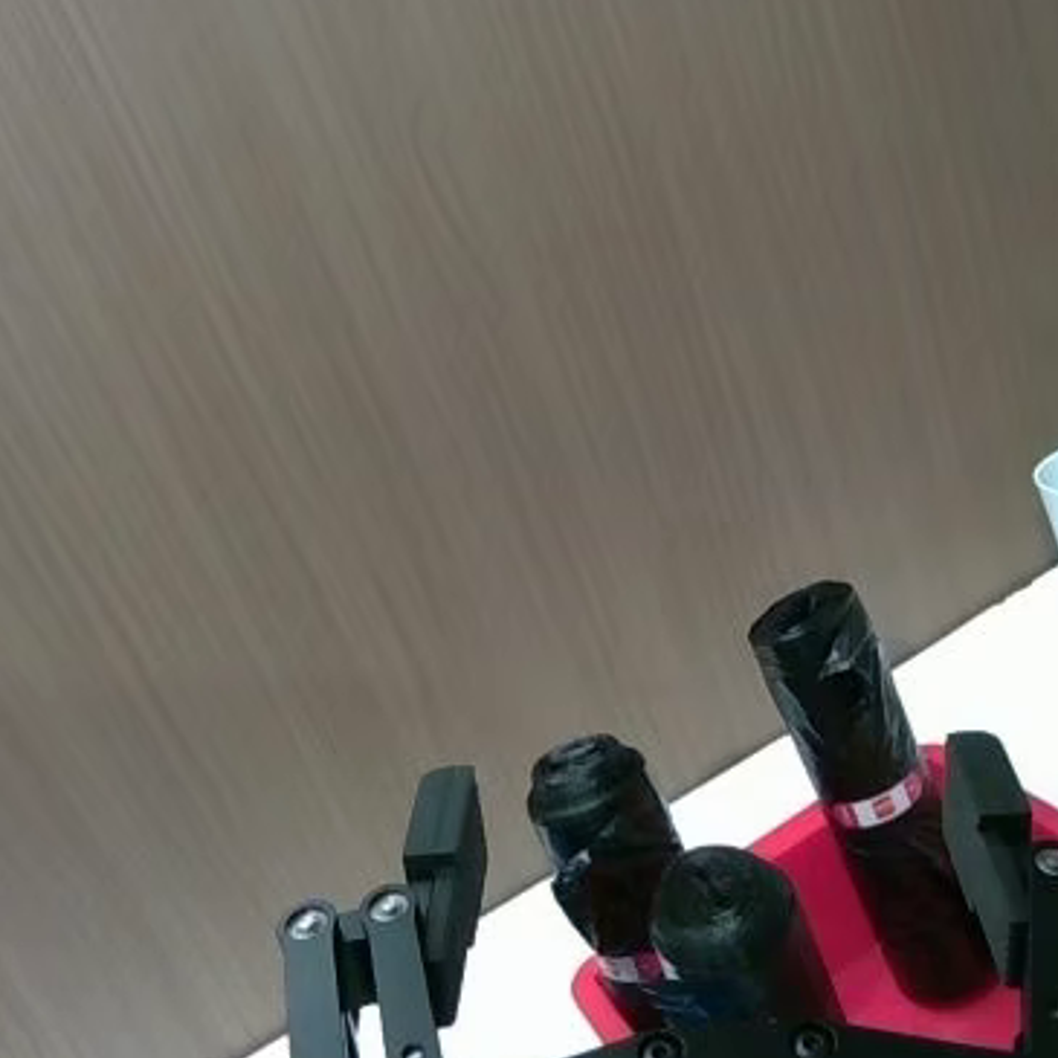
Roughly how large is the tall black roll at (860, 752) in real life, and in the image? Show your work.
Physical size ≈ 16.2 cm
Edges: (793, 592), (963, 995)
Size in the image = √((963 − 793)² + (995 − 592)²) = 437 px
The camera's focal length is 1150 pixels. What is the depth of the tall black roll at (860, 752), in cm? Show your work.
Distance from the camera = focal length × physical size / size in the image = 1150 × 16.2 / 437 = 42.6 cm
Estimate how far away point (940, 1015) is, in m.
0.420
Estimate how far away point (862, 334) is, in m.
0.622
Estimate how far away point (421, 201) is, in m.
0.512
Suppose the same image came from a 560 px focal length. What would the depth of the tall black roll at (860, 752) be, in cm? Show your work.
Distance from the camera = focal length × physical size / size in the image = 560 × 16.2 / 437 = 20.8 cm
